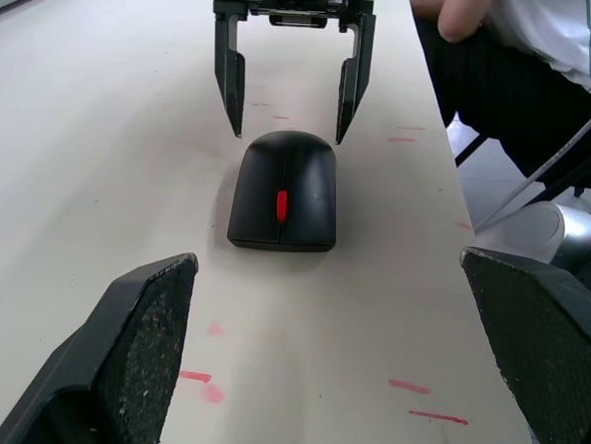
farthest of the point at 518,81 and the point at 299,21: the point at 518,81
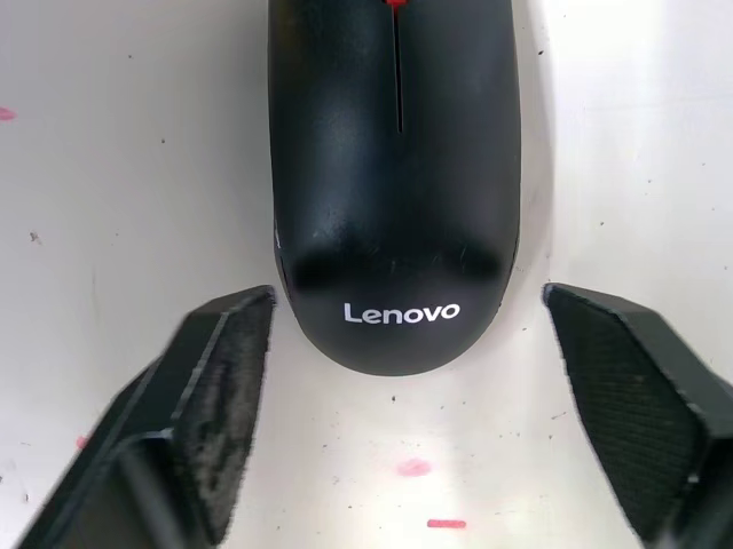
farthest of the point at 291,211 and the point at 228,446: the point at 291,211
